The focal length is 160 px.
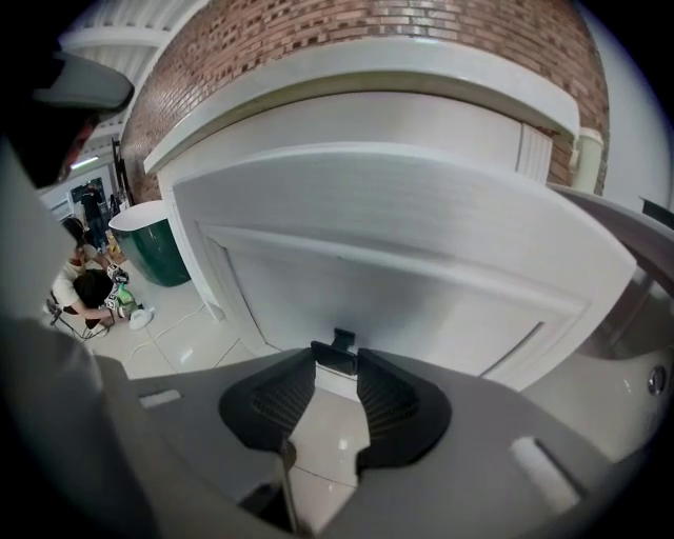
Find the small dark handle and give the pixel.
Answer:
[335, 354]

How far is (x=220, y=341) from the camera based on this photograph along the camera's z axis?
22.29 inches

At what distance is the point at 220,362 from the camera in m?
0.492
